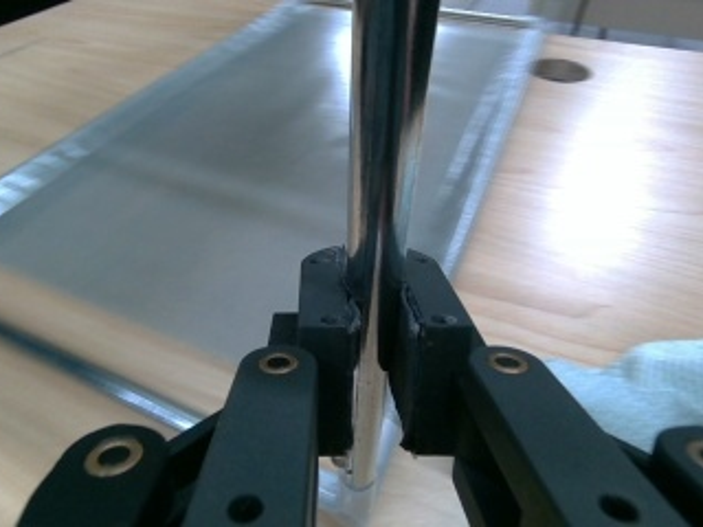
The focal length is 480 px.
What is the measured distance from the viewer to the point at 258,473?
0.169 ft

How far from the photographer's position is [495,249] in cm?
24.3

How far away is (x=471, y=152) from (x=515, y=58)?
170 mm

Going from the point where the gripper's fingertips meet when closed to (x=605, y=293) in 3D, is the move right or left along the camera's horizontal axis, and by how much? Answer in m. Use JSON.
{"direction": "right", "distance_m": 0.112}

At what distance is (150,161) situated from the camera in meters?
0.298

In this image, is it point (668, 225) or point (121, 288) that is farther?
point (668, 225)

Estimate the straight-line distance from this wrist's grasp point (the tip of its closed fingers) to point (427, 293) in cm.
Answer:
2.9

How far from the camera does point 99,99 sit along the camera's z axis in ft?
1.188

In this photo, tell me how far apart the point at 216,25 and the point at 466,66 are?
262 millimetres

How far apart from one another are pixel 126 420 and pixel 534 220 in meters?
0.217

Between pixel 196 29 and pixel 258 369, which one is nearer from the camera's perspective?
pixel 258 369

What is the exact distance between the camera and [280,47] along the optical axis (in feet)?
1.435

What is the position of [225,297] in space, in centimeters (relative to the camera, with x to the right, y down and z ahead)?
(-5.8, 1.6, 21.8)

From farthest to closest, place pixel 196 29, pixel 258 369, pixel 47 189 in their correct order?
1. pixel 196 29
2. pixel 47 189
3. pixel 258 369

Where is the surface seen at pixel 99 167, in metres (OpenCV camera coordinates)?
(-0.160, -0.061, 0.294)

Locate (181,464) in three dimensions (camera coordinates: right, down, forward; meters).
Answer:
(-0.023, 0.027, 0.063)

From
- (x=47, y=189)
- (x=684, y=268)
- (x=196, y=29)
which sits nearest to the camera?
(x=684, y=268)

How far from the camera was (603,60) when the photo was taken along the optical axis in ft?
1.372

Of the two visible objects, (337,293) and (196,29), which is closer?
(337,293)

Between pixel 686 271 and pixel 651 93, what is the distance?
0.664ft

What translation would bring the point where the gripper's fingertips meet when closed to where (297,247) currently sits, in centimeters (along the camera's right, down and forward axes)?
(-3.0, -1.5, 13.0)

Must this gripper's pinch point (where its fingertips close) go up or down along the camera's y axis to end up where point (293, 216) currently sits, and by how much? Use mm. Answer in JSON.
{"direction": "up", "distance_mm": 32}

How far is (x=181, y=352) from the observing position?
196 mm

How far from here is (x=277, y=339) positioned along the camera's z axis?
0.088 m

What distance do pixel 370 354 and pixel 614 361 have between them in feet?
0.488

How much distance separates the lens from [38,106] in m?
0.354

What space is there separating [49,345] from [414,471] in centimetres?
15.8
